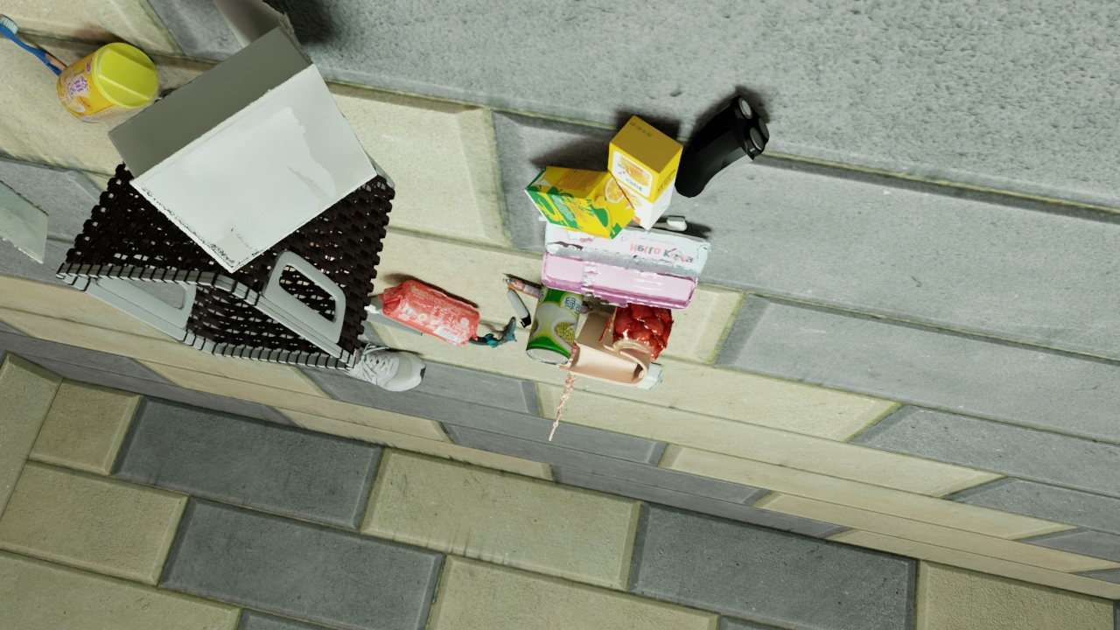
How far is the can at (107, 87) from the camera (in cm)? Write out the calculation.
Edge pixels: (58, 97), (155, 65)
Real size ≈ 11.1 cm
Size in the image = sqrt((155 - 58)^2 + (97 - 65)^2) = 102 px
Focal length ≈ 800 px
Depth = focal length * real size / size in the image = 800 * 11.1 / 102 = 87.1 cm
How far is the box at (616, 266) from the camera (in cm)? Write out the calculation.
Edge pixels: (543, 261), (702, 271)
Real size ≈ 20.2 cm
Size in the image = sqrt((702 - 543)^2 + (271 - 261)^2) = 159 px
Depth = focal length * real size / size in the image = 800 * 20.2 / 159 = 101.6 cm
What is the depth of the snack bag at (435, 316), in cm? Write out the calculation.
Edge pixels: (380, 294), (476, 336)
Real size ≈ 17.6 cm
Size in the image = sqrt((476 - 380)^2 + (336 - 294)^2) = 105 px
Depth = focal length * real size / size in the image = 800 * 17.6 / 105 = 134.1 cm
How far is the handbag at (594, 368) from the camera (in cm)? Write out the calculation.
Edge pixels: (551, 426), (652, 361)
Real size ≈ 18.7 cm
Size in the image = sqrt((652 - 551)^2 + (426 - 361)^2) = 120 px
Depth = focal length * real size / size in the image = 800 * 18.7 / 120 = 124.7 cm
